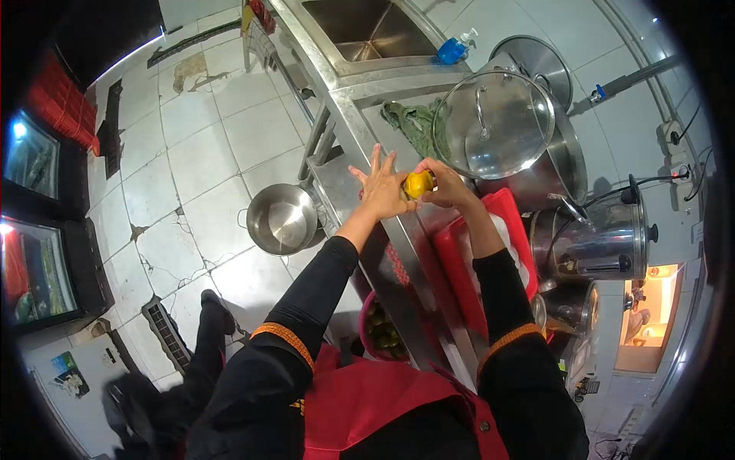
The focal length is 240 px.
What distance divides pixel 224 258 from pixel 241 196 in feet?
1.15

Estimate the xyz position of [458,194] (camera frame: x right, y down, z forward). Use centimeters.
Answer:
(15.3, -5.8, 35.2)

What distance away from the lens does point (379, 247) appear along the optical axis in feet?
2.79

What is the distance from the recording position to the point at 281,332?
0.812ft

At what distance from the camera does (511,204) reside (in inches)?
18.71

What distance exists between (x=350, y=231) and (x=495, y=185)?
0.40m

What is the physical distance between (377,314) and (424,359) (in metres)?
0.29

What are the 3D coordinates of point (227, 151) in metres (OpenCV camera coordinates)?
(-0.777, -0.461, 1.144)

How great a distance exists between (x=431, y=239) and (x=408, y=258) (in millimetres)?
63

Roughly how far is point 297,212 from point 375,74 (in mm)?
835

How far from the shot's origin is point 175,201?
1.00m

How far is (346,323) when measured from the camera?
1248 millimetres

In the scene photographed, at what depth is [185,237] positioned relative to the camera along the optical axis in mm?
1017

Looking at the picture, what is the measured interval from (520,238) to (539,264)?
0.14 m

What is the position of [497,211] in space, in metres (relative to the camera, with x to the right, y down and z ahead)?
(0.324, -0.049, 0.504)

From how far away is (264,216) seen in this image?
1143 mm

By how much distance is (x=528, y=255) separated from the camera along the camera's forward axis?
0.48 m

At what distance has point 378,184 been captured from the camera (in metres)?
0.42
